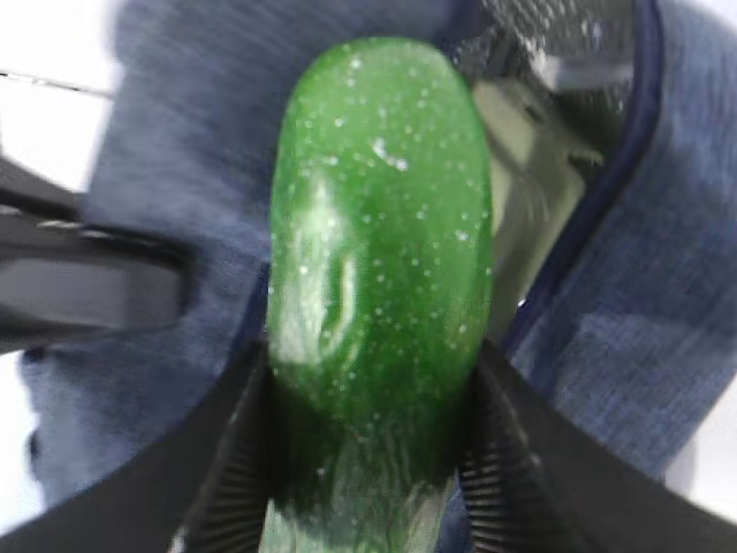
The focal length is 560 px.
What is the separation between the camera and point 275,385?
0.326ft

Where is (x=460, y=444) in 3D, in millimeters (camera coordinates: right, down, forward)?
(16, 35, 104)

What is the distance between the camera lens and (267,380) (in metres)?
0.099

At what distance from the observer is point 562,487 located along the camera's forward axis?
68 millimetres

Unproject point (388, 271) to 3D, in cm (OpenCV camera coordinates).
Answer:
(0.3, 0.2, 8.6)

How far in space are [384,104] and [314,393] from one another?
0.047m

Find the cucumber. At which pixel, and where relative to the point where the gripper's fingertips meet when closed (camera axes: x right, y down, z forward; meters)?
[375,288], offset (0.002, -0.020, -0.035)

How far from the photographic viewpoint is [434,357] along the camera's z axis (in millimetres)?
91

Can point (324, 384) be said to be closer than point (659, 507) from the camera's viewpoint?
No

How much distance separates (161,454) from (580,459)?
0.182 ft

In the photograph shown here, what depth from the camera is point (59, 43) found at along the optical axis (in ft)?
1.295

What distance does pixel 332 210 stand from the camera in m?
0.086

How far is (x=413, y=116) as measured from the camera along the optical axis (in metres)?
0.086

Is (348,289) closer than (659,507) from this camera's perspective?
No

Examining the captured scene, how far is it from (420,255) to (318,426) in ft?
0.110

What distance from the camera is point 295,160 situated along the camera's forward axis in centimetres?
9.0

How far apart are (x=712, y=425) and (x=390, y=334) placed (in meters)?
0.167
